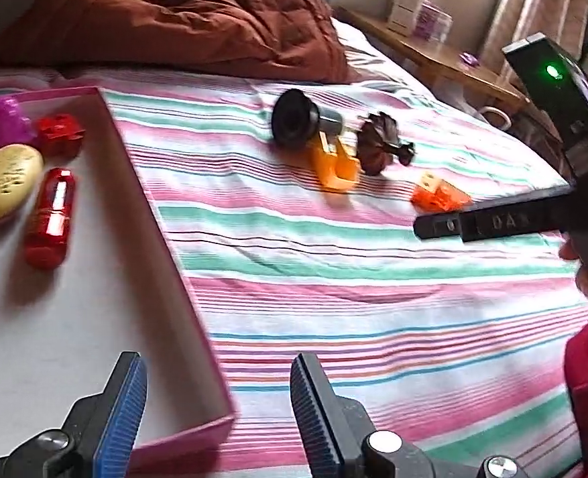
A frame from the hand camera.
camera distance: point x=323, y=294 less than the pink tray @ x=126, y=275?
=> no
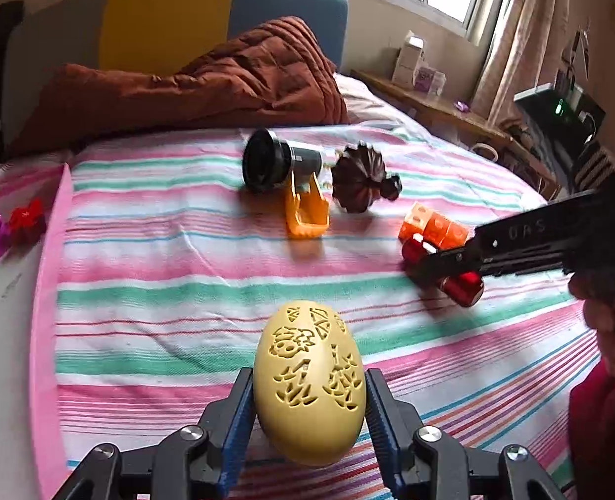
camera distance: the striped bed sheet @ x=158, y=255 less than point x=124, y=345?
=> no
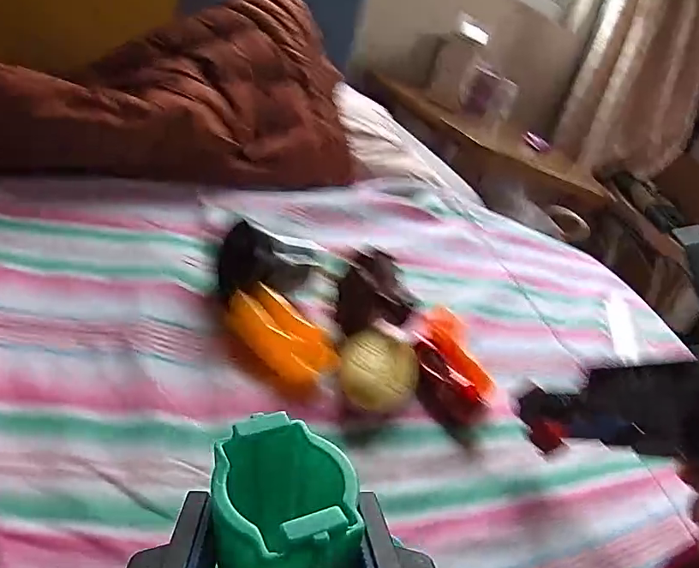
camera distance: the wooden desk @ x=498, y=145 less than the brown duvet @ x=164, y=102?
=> no
